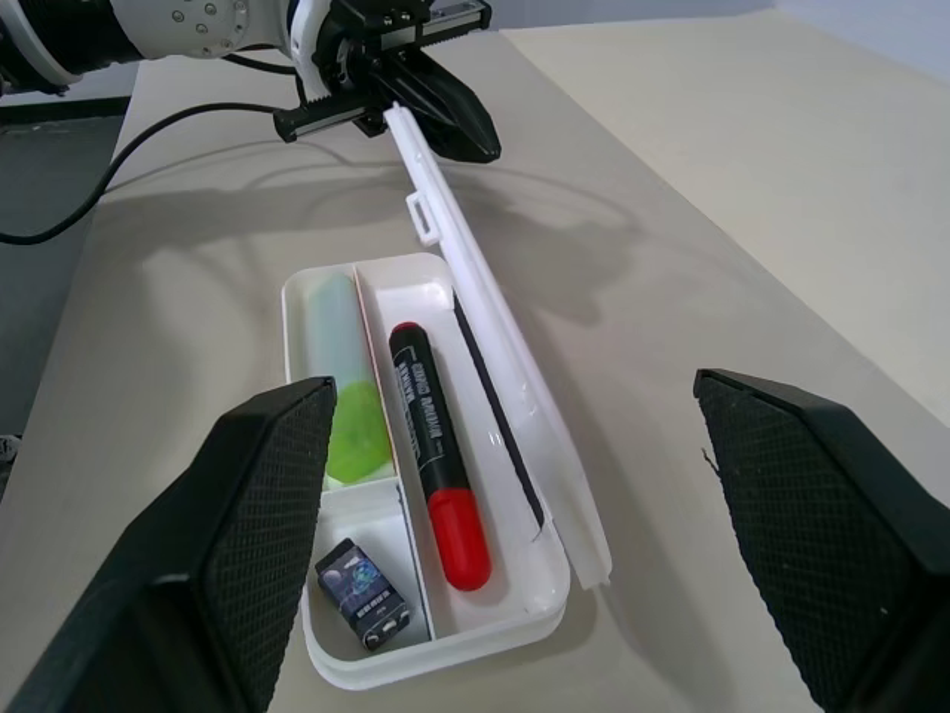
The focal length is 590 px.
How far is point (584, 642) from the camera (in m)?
0.181
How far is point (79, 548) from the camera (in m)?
0.203
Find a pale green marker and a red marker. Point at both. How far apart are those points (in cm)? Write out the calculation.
Pale green marker: pixel (337, 349), depth ≈ 26.7 cm
Red marker: pixel (453, 508), depth ≈ 20.7 cm
Offset in the image plane ≈ 7.9 cm
Depth offset = 26.7 − 20.7 = 6.0 cm
Distance = √(offset in the image plane² + depth offset²) = √(7.9² + 6.0²) = 9.9 cm
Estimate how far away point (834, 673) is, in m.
0.065
